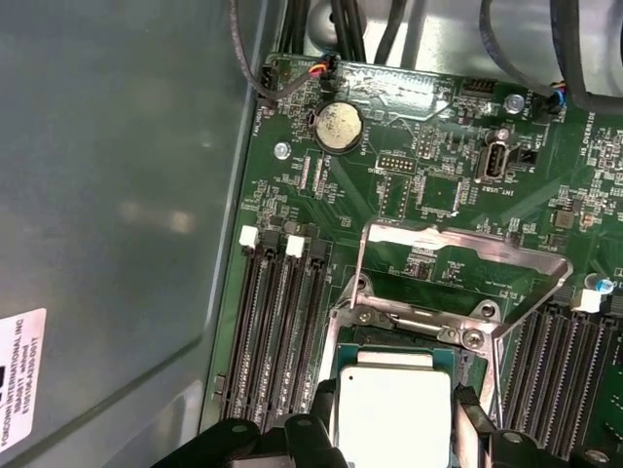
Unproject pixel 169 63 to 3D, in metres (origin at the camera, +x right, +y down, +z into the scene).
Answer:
(-0.040, -0.051, 0.110)

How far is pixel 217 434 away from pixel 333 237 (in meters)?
0.10

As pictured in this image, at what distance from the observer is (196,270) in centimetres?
15.7

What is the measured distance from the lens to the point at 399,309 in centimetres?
16.4

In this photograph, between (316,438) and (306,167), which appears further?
(306,167)

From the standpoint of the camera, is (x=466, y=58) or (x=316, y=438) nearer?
(x=316, y=438)

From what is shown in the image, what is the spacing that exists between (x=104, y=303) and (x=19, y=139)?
0.05 meters

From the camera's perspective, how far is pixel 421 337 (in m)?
0.17

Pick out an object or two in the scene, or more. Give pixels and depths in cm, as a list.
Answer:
- cpu cover [458, 242]: 11.3 cm

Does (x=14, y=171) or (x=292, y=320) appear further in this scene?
(x=292, y=320)

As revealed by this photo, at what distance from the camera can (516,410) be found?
0.16m

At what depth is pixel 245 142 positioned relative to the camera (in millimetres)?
178

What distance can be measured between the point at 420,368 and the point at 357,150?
0.09 metres

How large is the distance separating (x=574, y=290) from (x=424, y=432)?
0.08 meters

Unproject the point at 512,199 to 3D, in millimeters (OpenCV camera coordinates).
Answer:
(86, -18, 163)

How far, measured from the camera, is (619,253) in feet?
0.52

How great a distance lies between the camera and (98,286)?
99mm

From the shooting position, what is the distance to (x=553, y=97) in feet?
0.47
